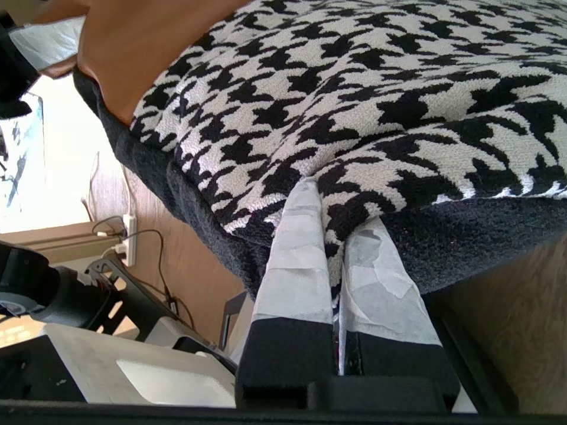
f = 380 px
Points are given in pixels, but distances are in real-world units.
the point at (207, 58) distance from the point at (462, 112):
0.149 m.
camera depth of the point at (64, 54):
0.288 m.
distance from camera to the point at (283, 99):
0.157 m.
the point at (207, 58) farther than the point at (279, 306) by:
0.136 m.
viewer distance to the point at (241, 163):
0.147 m.
